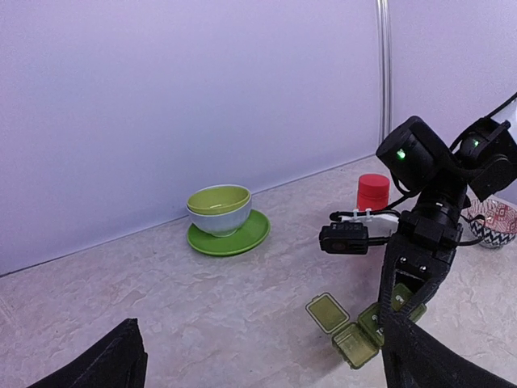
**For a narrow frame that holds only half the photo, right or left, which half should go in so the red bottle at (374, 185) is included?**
right

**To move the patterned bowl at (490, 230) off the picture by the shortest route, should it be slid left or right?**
right

